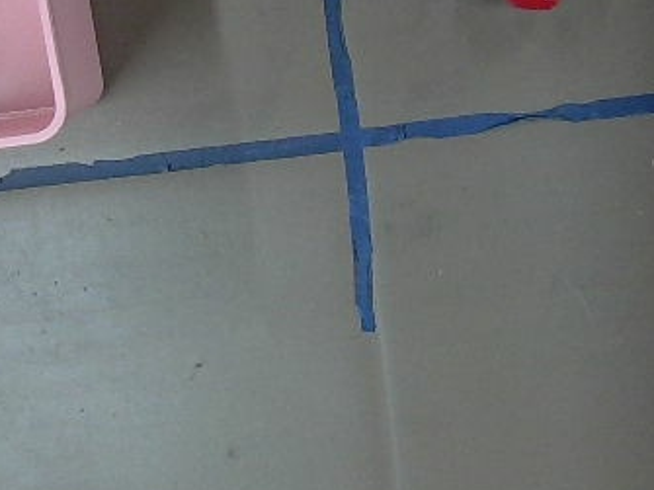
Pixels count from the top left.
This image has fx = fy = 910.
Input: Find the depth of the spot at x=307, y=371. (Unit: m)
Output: 0.486 m from the camera.
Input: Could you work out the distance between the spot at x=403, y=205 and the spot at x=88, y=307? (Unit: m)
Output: Around 0.173 m, point to point.
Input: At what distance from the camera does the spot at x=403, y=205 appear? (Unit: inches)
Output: It's roughly 18.4 in from the lens.
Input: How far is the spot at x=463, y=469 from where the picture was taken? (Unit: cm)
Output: About 49.8 cm from the camera.
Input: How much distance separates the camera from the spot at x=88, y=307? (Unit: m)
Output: About 0.480 m.
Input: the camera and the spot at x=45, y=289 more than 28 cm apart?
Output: yep
